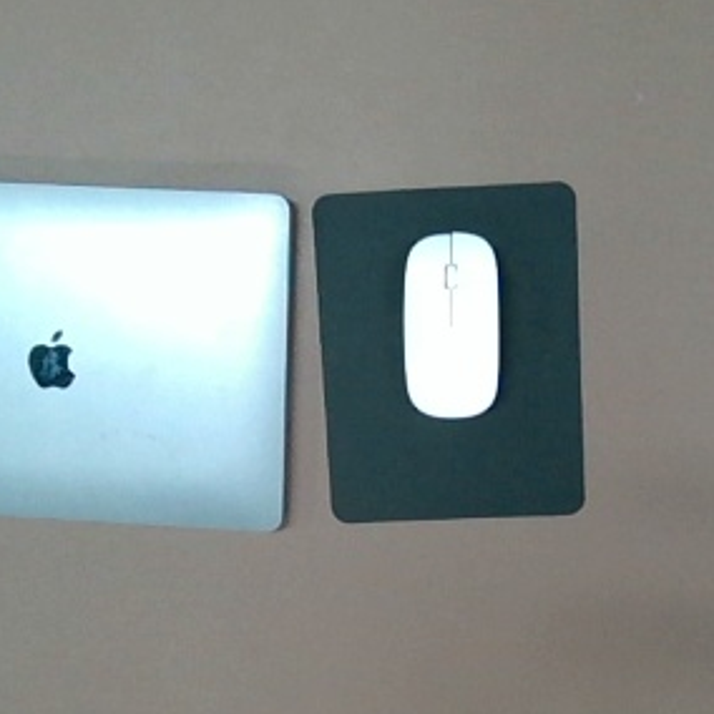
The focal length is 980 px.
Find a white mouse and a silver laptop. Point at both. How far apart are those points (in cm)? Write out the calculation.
White mouse: at (448, 295), depth ~ 59.9 cm
Silver laptop: at (46, 350), depth ~ 61.7 cm
Difference across the image ~ 25.8 cm
Depth difference = 61.7 - 59.9 = 1.8 cm
Distance = sqrt(difference across the image**2 + depth difference**2) = sqrt(25.8**2 + 1.8**2) = 25.9 cm
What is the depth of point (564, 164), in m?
0.60
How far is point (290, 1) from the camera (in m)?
0.59
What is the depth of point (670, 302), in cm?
61.0
